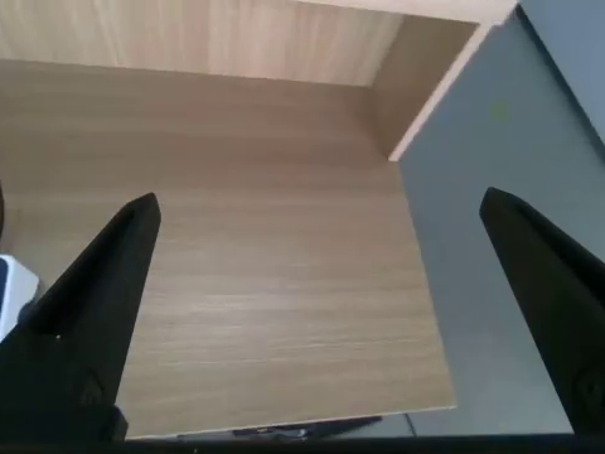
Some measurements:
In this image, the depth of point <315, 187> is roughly 0.56 m.
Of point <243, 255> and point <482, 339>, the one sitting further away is point <482, 339>.
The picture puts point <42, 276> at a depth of 0.42 m.
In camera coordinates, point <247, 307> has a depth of 0.47 m.
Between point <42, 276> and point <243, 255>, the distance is 0.21 m.
